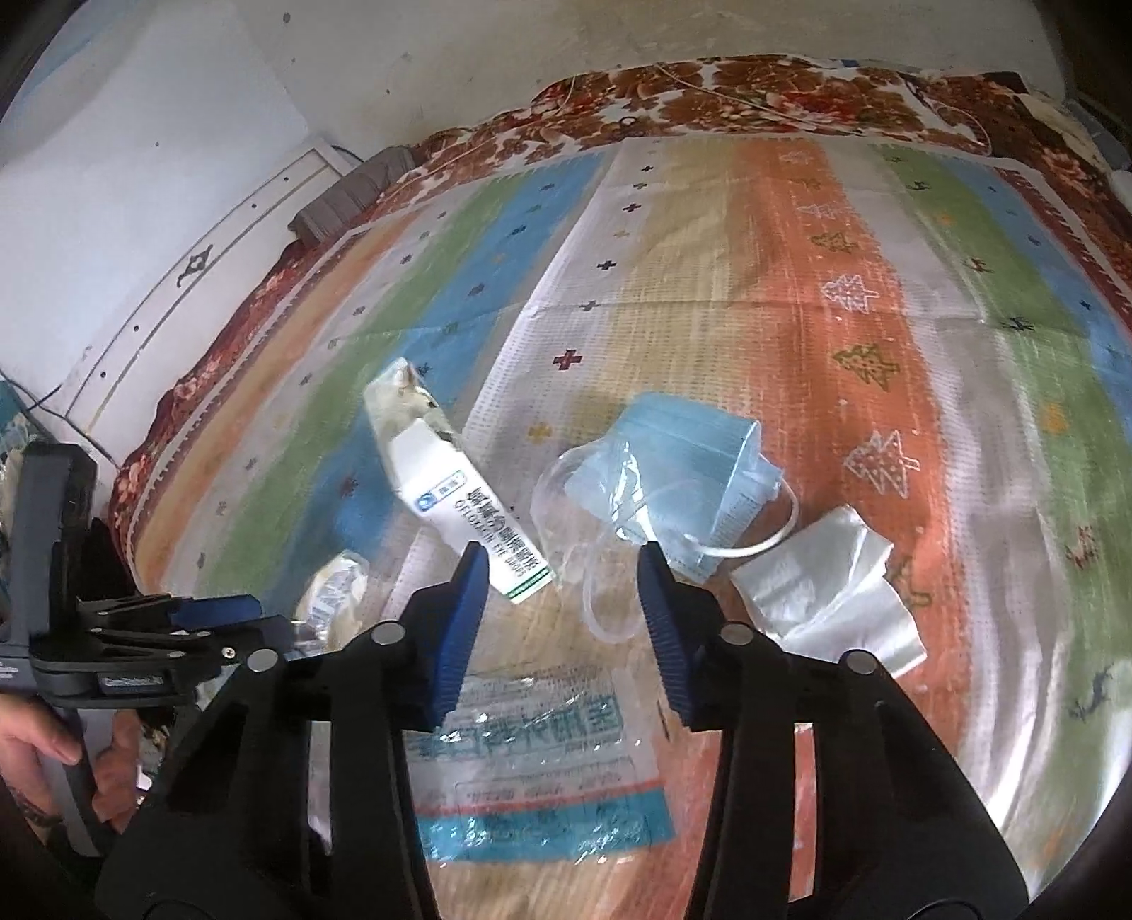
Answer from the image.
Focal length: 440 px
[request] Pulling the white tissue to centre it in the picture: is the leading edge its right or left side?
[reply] left
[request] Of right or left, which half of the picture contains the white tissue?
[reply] right
